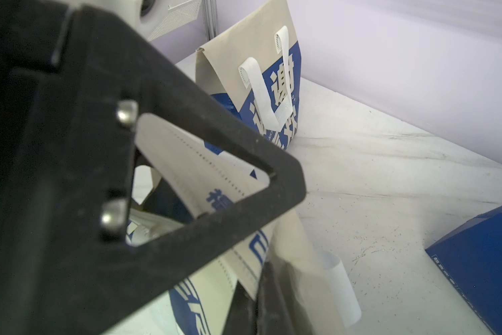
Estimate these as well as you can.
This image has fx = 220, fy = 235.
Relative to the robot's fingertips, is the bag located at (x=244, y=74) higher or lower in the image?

Higher.

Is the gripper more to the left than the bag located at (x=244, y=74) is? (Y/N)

N.

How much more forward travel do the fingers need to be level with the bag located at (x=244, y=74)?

9 inches.

